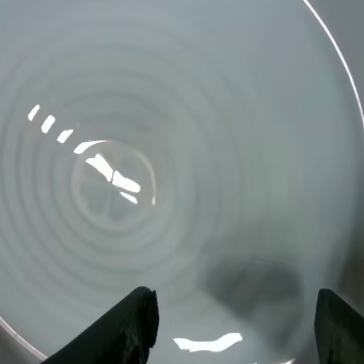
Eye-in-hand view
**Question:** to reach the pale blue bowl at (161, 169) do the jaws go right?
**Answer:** Nope.

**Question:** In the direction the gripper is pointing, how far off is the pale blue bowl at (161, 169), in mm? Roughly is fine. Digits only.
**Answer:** 32

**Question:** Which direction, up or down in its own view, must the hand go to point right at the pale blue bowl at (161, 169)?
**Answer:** up

